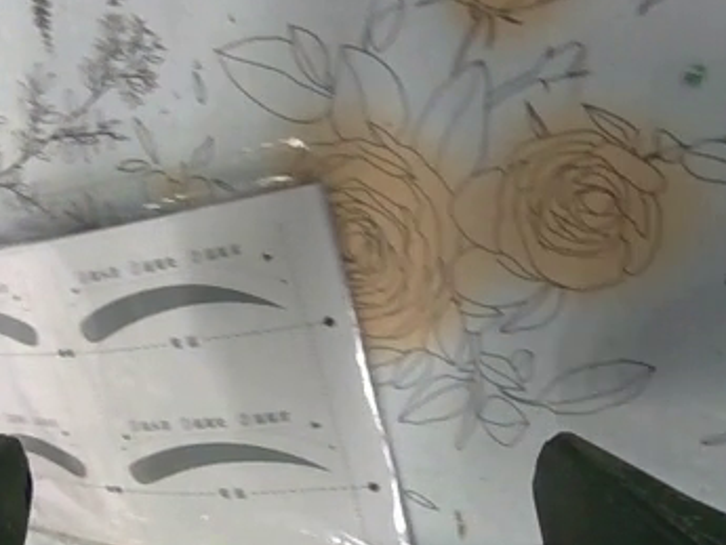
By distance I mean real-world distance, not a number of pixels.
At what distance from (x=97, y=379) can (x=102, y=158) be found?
0.186 ft

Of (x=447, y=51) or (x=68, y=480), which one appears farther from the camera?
(x=68, y=480)

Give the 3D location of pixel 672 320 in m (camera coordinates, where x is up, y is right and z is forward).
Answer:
(-0.008, 0.048, 0.146)

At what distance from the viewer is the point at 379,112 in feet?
0.527

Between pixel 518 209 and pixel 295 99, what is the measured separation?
46 mm

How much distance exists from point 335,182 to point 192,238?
0.038 metres

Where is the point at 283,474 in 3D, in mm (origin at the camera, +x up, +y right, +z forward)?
(-45, -18, 199)

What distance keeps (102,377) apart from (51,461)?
0.040 metres

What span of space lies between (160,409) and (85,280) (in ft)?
0.115

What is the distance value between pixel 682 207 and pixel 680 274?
10 mm

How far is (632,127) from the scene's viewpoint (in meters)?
0.141

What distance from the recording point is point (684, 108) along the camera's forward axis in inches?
5.36

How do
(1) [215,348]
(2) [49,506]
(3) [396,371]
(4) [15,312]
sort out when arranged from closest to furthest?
(3) [396,371], (1) [215,348], (4) [15,312], (2) [49,506]

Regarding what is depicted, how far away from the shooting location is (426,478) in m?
0.180

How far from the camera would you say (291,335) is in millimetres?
184

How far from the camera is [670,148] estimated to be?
0.139 metres

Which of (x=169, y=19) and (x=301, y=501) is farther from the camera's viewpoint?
(x=301, y=501)

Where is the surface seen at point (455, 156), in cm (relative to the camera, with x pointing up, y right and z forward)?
(1.9, 1.5, 15.6)

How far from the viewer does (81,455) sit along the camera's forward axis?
9.13 inches

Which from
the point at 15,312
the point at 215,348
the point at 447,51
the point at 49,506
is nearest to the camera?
the point at 447,51

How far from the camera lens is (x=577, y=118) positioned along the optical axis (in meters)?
0.144

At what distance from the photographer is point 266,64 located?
0.554 ft

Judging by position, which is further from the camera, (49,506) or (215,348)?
(49,506)
